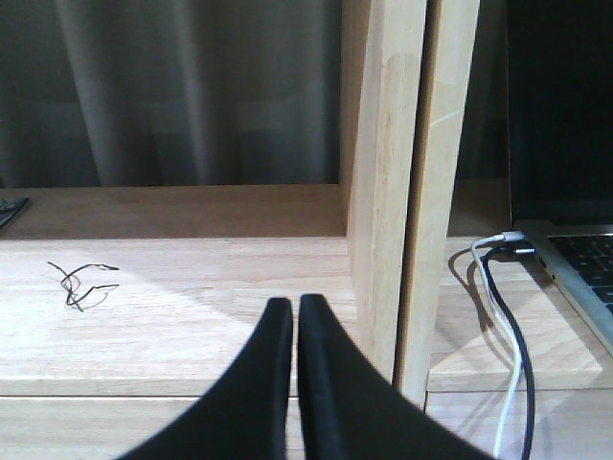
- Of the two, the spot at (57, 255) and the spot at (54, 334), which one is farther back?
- The spot at (57, 255)
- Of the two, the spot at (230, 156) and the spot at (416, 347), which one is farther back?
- The spot at (230, 156)
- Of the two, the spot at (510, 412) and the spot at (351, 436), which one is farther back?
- The spot at (510, 412)
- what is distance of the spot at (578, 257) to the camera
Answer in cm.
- 39.4 cm
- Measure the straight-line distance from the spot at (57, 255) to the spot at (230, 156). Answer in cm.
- 26.1 cm
